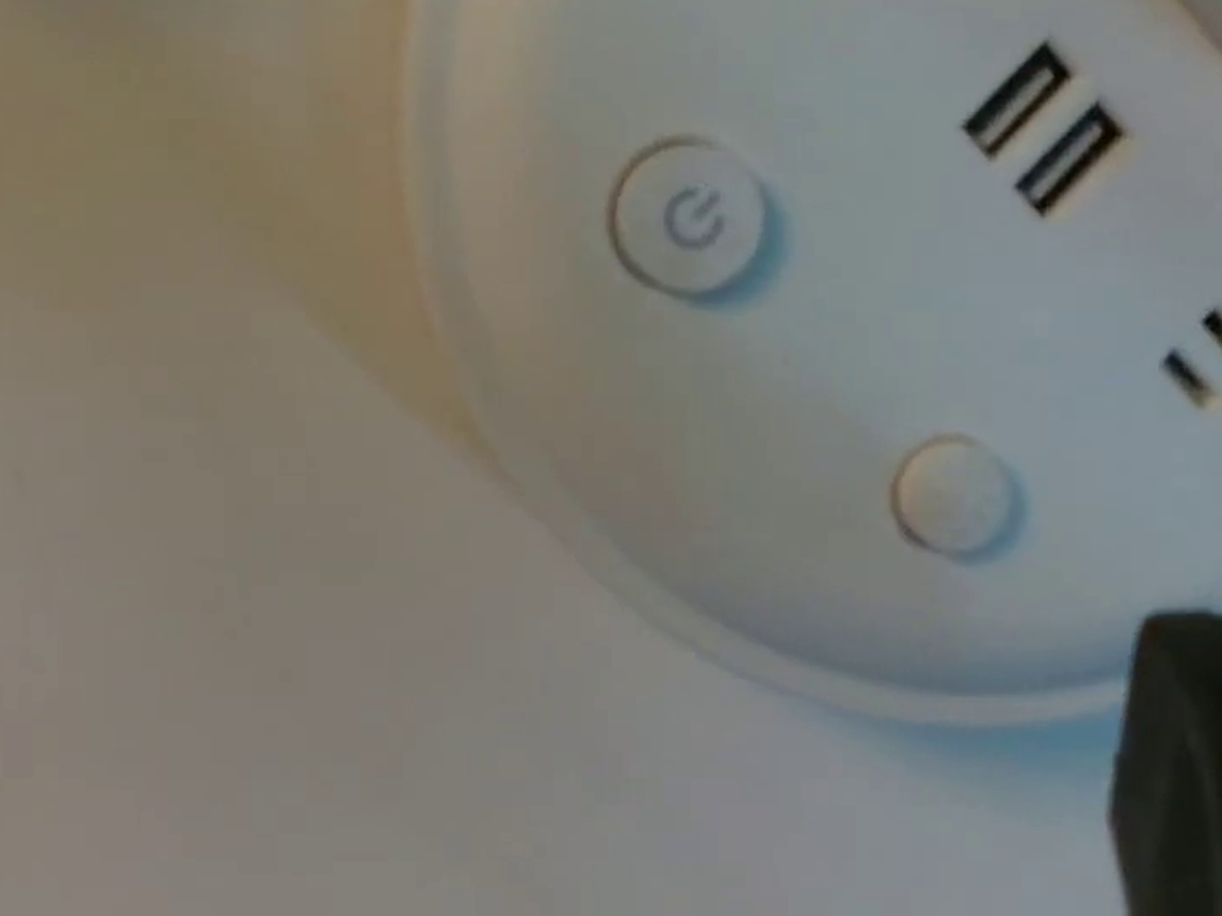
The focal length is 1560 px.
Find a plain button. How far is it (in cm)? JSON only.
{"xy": [954, 494], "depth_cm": 16.3}
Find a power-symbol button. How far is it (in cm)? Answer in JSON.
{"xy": [693, 220], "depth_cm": 15.5}
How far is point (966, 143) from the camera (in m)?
0.160
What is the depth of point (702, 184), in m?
0.155
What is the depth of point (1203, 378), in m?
0.169
